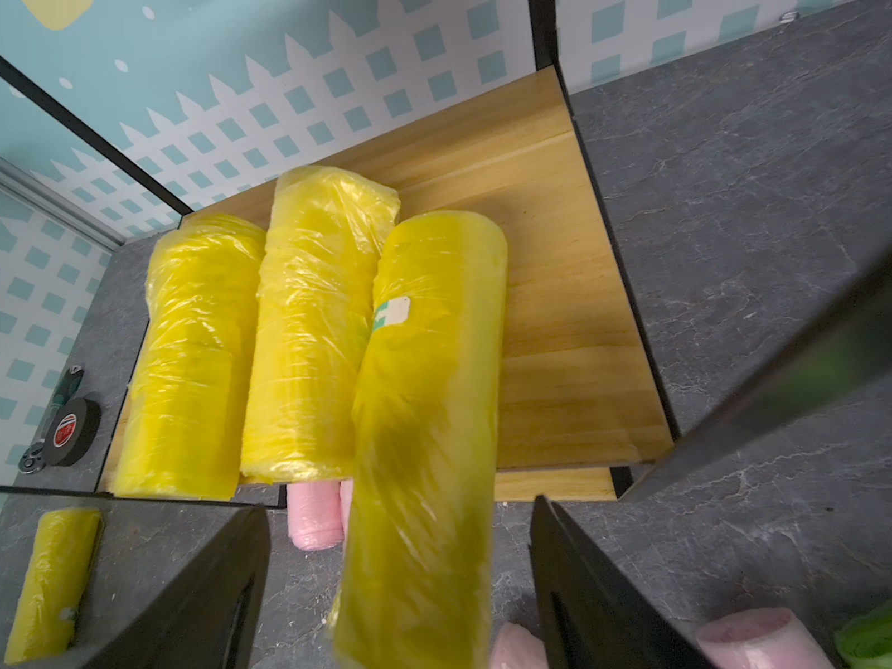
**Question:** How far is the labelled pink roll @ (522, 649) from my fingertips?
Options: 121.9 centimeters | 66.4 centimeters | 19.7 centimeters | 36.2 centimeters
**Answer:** 19.7 centimeters

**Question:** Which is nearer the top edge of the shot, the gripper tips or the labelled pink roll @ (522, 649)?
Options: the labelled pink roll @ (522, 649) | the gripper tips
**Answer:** the gripper tips

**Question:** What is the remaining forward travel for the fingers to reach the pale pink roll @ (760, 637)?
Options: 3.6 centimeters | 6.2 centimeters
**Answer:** 3.6 centimeters

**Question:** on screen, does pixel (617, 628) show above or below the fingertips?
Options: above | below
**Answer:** below

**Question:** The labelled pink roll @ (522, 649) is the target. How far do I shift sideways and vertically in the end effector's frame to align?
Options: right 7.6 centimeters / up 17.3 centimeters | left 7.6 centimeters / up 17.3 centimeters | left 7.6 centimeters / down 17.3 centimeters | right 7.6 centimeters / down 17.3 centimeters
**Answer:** right 7.6 centimeters / down 17.3 centimeters

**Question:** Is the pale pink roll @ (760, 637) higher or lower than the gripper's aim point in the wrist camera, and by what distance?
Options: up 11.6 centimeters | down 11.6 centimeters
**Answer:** down 11.6 centimeters

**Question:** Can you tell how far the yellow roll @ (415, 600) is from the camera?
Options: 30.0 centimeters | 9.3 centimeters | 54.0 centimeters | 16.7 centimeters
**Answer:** 9.3 centimeters

